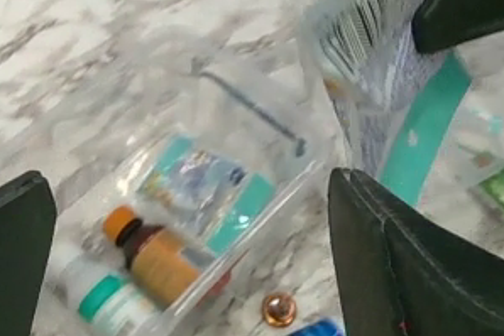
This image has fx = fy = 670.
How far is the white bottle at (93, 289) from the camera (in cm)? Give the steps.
Actual size ~ 3.8 cm
Edge pixels: (74, 309), (113, 270)
Size in pixels = sqrt((113 - 74)**2 + (309 - 270)**2) = 55 px
Depth = focal length * actual size / size in pixels = 670 * 3.8 / 55 = 46.3 cm
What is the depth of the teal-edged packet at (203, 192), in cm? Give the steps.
Actual size ~ 6.7 cm
Edge pixels: (179, 225), (229, 158)
Size in pixels = sqrt((229 - 179)**2 + (225 - 158)**2) = 84 px
Depth = focal length * actual size / size in pixels = 670 * 6.7 / 84 = 53.4 cm
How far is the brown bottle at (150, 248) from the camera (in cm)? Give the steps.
Actual size ~ 4.2 cm
Edge pixels: (130, 271), (168, 229)
Size in pixels = sqrt((168 - 130)**2 + (271 - 229)**2) = 57 px
Depth = focal length * actual size / size in pixels = 670 * 4.2 / 57 = 49.4 cm
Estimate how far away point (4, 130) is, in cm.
59.0
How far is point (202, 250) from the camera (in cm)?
50.4
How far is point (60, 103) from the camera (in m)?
0.604
